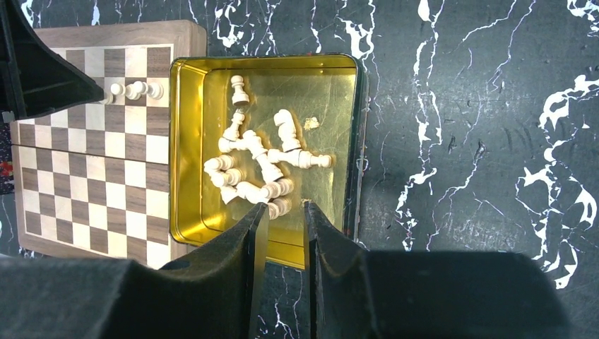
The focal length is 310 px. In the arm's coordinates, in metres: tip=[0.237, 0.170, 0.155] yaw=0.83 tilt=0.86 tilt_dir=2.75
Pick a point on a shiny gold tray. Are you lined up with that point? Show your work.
Shiny gold tray: pixel (313, 85)
Going straight down, the gripper lands at: (346, 179)
Gap right in the image ~ -0.029 m
Gap up in the image ~ 0.086 m
Image right, in the arm's axes = (cos(yaw), sin(yaw)) = (cos(0.83), sin(0.83)) = (0.675, 0.738)
Image up, in the arm's axes = (-sin(yaw), cos(yaw)) = (-0.738, 0.675)
Move = gap right * image right + gap up * image up = -0.029 * (0.675, 0.738) + 0.086 * (-0.738, 0.675) = (-0.083, 0.037) m
New position = tip + move = (0.237, 0.170) + (-0.083, 0.037) = (0.154, 0.207) m
Distance to move = sqrt((-0.083)**2 + 0.037**2) = 0.091 m
Lined up (within 0.02 m)? 0.091 >= 0.02, so no
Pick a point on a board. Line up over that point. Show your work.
Board: pixel (90, 151)
Going straight down, the gripper lands at: (346, 179)
Gap right in the image ~ -0.295 m
Gap up in the image ~ 0.027 m
Image right, in the arm's axes = (cos(yaw), sin(yaw)) = (cos(0.83), sin(0.83)) = (0.675, 0.738)
Image up, in the arm's axes = (-sin(yaw), cos(yaw)) = (-0.738, 0.675)
Move = gap right * image right + gap up * image up = -0.295 * (0.675, 0.738) + 0.027 * (-0.738, 0.675) = (-0.219, -0.199) m
New position = tip + move = (0.237, 0.170) + (-0.219, -0.199) = (0.018, -0.029) m
Distance to move = sqrt((-0.219)**2 + (-0.199)**2) = 0.296 m
Lined up already (within 0.02 m)? 0.296 >= 0.02, so no
